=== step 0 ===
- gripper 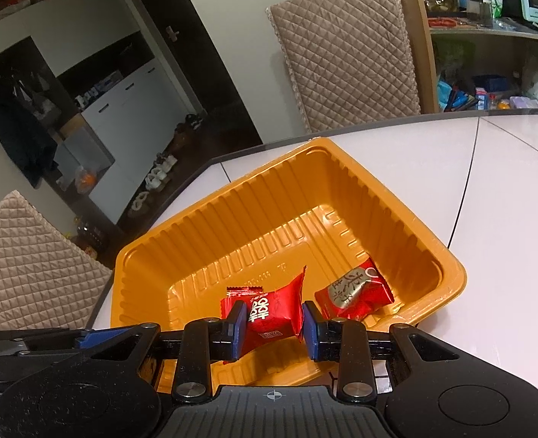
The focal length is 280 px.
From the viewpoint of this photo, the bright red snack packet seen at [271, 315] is 13.5 cm away.
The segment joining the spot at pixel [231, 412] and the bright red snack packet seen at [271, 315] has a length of 8.8 cm.
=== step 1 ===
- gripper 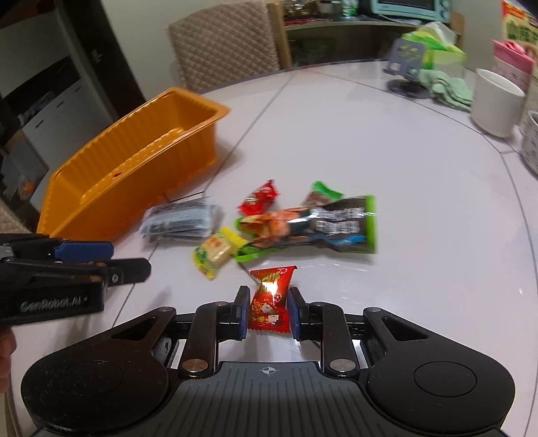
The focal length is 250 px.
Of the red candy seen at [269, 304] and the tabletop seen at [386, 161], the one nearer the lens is the red candy.
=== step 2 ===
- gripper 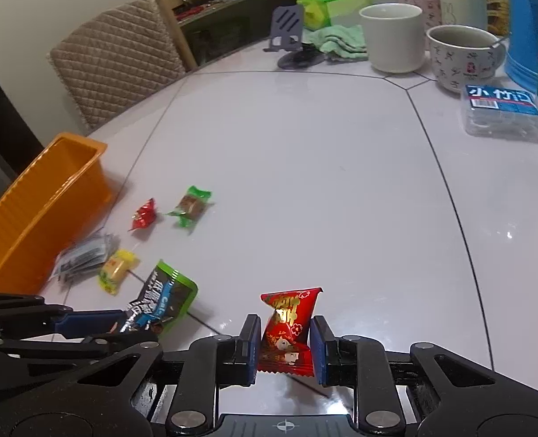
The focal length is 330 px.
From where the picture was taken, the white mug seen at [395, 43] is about 35.2 cm away.
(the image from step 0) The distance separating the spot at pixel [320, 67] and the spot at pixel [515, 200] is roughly 80.2 cm.
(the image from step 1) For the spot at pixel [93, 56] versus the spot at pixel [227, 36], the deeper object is the spot at pixel [93, 56].
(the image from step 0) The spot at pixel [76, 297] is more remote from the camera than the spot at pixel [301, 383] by 60.8 cm.
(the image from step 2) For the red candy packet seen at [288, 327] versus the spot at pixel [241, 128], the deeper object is the spot at pixel [241, 128].
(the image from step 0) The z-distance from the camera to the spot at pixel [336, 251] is 27.1 cm.
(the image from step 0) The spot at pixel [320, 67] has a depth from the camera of 85.2 cm.
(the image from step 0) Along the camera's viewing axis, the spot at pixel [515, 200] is 22.2 cm out.
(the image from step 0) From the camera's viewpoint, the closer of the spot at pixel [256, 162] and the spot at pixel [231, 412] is the spot at pixel [231, 412].
